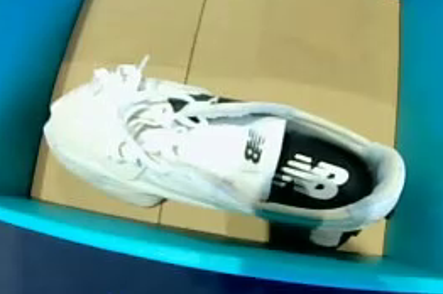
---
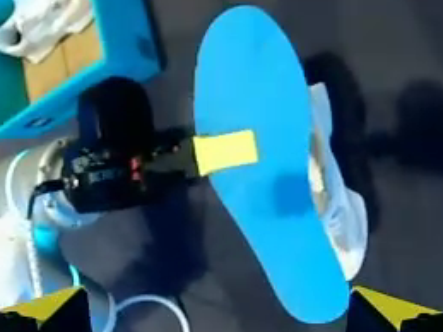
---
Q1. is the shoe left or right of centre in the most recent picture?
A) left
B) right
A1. B) right

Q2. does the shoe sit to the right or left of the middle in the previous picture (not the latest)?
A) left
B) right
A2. A) left

